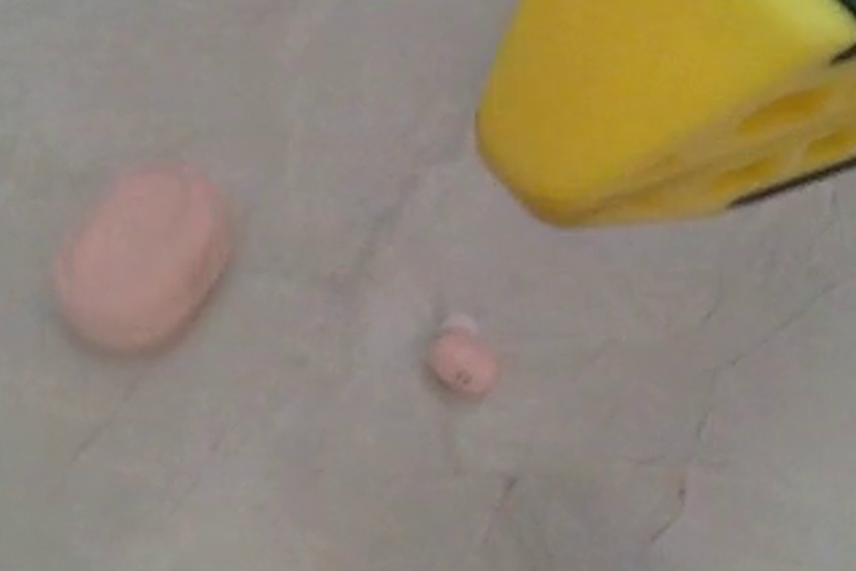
Ignore everything else; how wide is the pale pink oval plastic case @ <135, 274>?
Answer:
2.5 in.
If I'm looking through this camera, how far away is the pale pink oval plastic case @ <135, 274>?
Answer:
12.7 in.
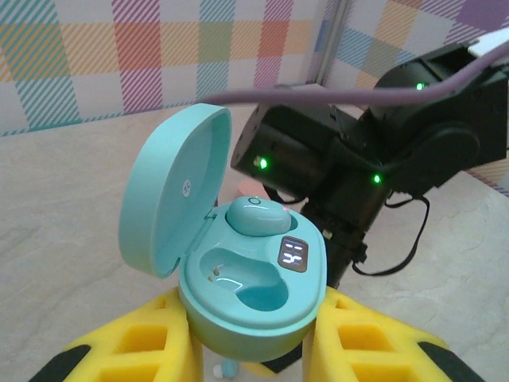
If I'm looking through this camera, how far away is the small display?
Answer:
3.5 in.
